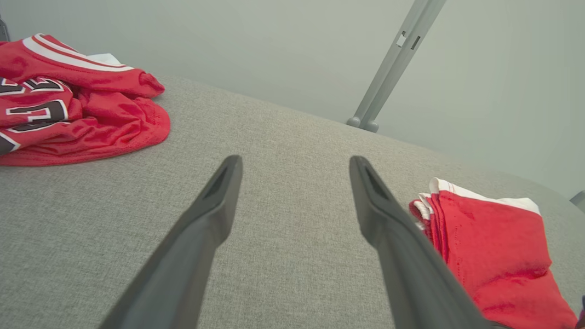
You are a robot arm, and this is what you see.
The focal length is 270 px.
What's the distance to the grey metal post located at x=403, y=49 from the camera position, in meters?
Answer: I'd estimate 0.646 m.
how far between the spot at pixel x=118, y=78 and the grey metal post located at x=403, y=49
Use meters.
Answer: I'd say 0.620 m.
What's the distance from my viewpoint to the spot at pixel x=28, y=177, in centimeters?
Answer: The spot at pixel x=28, y=177 sits about 20.3 cm away.
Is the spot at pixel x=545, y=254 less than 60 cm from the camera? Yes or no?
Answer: Yes
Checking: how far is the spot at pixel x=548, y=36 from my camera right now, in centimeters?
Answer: Estimated at 62.1 cm.
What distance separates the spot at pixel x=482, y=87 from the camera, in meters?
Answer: It's roughly 0.712 m from the lens.
